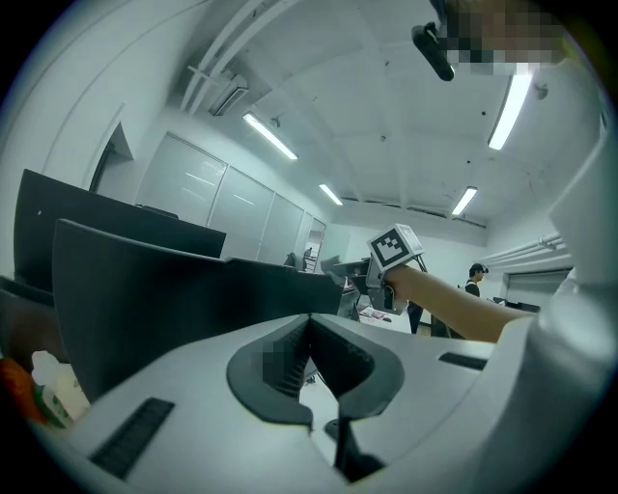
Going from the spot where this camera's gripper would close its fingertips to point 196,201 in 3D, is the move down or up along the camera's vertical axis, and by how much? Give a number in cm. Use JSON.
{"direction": "up", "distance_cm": 78.3}

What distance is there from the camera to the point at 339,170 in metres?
3.446

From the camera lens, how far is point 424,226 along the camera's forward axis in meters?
3.872

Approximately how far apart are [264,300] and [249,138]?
11.004 ft

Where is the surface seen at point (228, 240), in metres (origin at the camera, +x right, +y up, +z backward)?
(-1.513, 0.095, -2.586)

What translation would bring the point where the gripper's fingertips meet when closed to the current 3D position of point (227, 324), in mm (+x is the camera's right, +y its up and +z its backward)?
(-118, -55, -61)

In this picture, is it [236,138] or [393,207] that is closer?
[236,138]

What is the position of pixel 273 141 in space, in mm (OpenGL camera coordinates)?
(-563, 1732, -2087)

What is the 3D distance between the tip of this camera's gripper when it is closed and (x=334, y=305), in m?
0.295

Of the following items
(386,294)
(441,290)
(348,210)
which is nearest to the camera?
(441,290)

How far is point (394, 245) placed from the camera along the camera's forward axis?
0.226m

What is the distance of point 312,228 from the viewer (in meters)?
4.700

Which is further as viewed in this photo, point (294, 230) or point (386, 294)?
point (294, 230)

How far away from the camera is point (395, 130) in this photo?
1847 mm

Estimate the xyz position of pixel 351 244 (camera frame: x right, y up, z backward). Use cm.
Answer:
(149.0, 3.9, -493.4)

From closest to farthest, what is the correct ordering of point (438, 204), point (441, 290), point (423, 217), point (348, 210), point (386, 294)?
point (441, 290)
point (386, 294)
point (438, 204)
point (423, 217)
point (348, 210)

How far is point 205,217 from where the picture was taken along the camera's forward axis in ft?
7.115

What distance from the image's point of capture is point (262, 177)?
2908mm

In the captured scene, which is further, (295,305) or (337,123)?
(337,123)

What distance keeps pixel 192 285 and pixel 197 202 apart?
2629 millimetres

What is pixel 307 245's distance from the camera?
478.9 centimetres

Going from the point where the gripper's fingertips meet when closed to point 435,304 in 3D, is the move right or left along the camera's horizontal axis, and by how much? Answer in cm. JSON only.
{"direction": "right", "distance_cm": 20.7}

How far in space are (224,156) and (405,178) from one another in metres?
3.800

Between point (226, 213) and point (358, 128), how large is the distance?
114.74 inches

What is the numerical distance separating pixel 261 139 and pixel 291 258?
273.2cm

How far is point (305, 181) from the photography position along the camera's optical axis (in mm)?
4040

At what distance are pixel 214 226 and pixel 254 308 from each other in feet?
8.778
